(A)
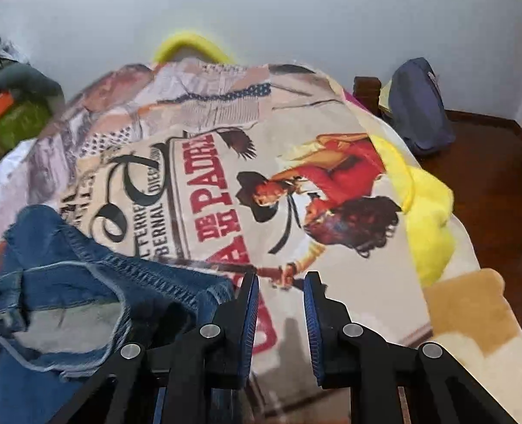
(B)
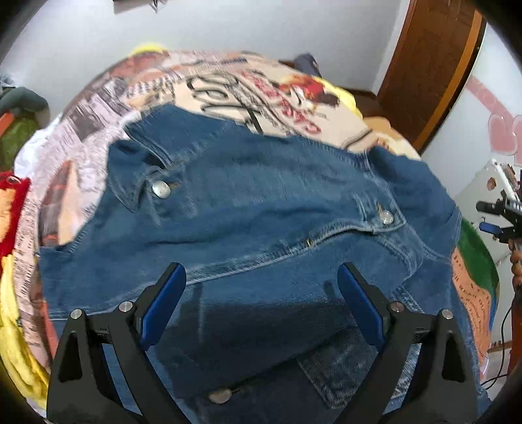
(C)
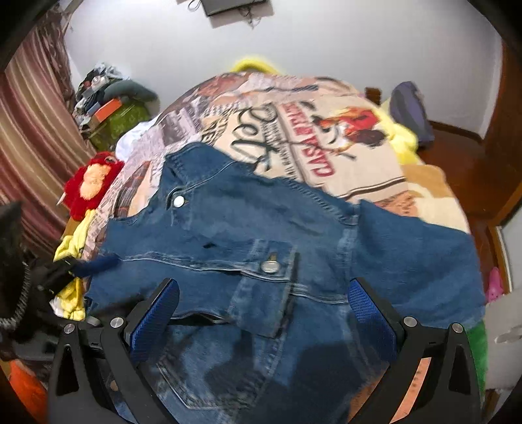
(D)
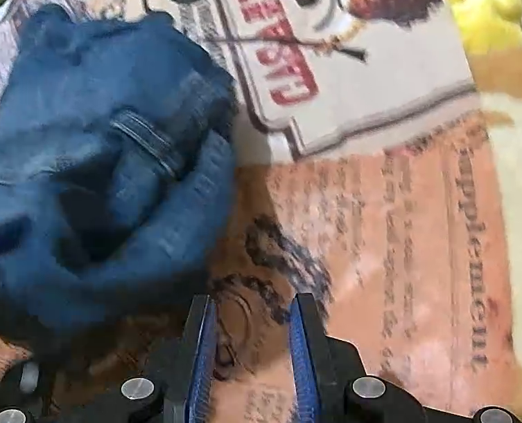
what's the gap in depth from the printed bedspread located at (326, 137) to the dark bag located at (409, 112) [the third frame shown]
0.558 metres

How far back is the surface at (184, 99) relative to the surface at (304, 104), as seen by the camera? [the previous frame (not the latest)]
0.209 metres

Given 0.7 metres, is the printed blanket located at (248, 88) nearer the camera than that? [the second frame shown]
Yes

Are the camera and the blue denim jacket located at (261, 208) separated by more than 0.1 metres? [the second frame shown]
Yes

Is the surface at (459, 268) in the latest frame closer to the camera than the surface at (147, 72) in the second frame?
Yes

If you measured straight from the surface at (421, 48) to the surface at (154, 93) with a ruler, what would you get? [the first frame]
1.259 metres

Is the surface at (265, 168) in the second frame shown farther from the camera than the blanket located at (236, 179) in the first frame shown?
No

